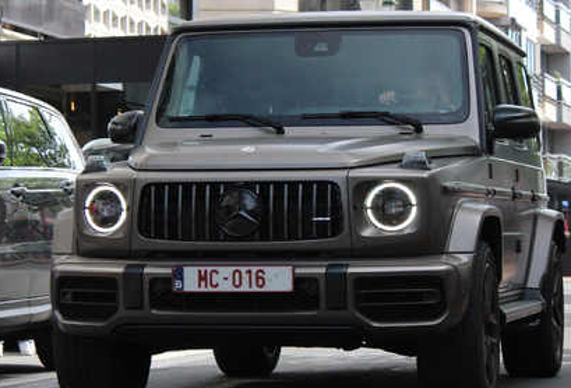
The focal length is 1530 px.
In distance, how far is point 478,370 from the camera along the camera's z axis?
749cm

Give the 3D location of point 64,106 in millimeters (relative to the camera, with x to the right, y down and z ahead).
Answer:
(-3842, -1520, 26726)

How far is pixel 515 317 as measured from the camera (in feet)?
27.8

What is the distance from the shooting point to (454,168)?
7697mm

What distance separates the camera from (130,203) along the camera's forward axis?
7445 millimetres

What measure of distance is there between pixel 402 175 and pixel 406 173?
0.02m

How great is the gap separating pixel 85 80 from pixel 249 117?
17014 millimetres

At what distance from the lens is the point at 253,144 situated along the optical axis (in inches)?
302

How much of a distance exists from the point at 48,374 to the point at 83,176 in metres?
3.53

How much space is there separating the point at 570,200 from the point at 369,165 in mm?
45841

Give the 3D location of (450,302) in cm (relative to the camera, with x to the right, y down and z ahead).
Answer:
(77, 51, 719)

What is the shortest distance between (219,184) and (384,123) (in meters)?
1.23

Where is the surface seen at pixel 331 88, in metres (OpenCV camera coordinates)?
(0.25, -0.58, 8.40)

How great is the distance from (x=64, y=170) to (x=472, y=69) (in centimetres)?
376

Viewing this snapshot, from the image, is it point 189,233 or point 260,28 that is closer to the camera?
point 189,233

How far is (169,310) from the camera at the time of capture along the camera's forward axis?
7322 millimetres

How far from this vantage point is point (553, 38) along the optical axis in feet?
206

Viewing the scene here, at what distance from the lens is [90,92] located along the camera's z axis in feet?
86.2

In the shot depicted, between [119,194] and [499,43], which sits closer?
[119,194]

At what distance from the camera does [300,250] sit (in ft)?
23.9
